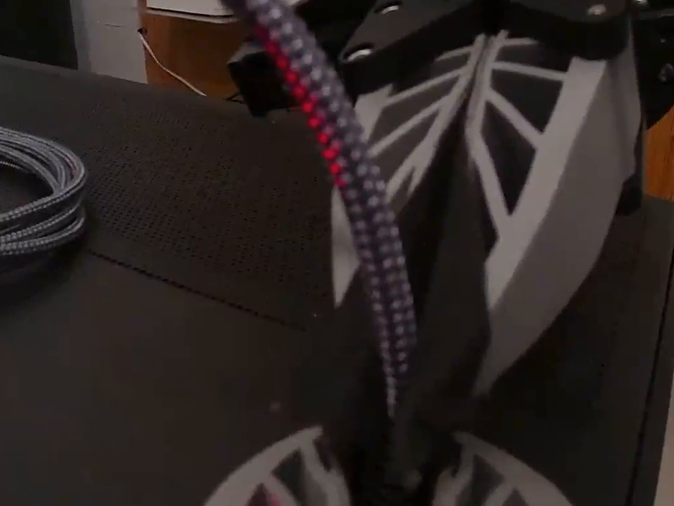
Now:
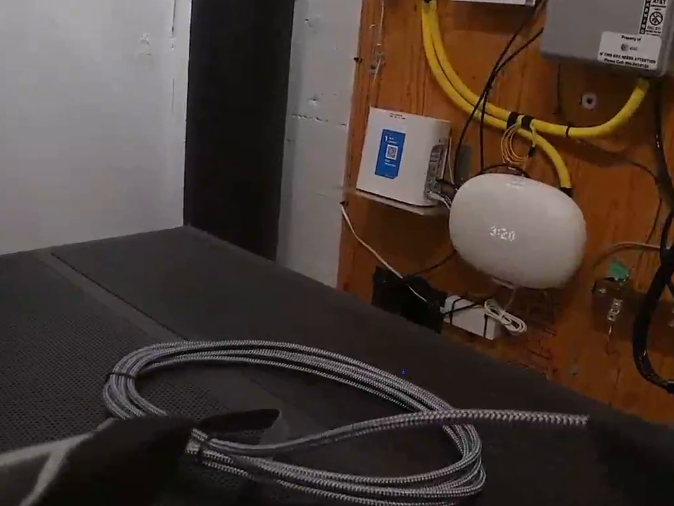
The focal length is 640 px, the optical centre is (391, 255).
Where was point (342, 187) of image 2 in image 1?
[137, 12]
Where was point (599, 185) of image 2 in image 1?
out of view
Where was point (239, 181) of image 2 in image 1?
[19, 23]
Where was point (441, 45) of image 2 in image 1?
out of view
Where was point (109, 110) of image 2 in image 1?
out of view
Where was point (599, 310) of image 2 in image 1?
hidden
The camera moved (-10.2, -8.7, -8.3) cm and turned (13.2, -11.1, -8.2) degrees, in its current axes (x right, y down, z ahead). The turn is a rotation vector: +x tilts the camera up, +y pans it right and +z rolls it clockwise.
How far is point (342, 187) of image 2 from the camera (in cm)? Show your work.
Same point in image 1: (137, 12)
Lens distortion: too large to triangulate
Depth by eye ≈ 167.3 cm
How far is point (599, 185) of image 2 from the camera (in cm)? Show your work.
Same point in image 1: out of view, so can't triangulate
Depth by eye ≈ 122.5 cm
